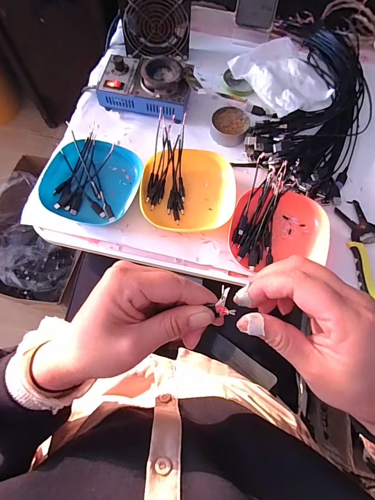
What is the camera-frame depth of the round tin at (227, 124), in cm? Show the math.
Edges: (230, 106), (230, 147)
Actual size parallel to the image plane ~ 7.1 cm
Size in the image = 147 - 106 = 41 px
Focal length ~ 300 px
Depth = focal length * actual size / size in the image = 300 * 7.1 / 41 = 52.0 cm
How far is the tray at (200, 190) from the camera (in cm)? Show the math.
Edges: (139, 190), (236, 190)
Actual size parallel to the image plane ~ 14.9 cm
Size in the image = 236 - 139 = 97 px
Depth = focal length * actual size / size in the image = 300 * 14.9 / 97 = 46.1 cm
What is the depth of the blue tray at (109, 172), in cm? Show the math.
Edges: (47, 166), (135, 196)
Actual size parallel to the image plane ~ 14.3 cm
Size in the image = sqrt((135 - 47)**2 + (196 - 166)**2) = 93 px
Depth = focal length * actual size / size in the image = 300 * 14.3 / 93 = 46.1 cm
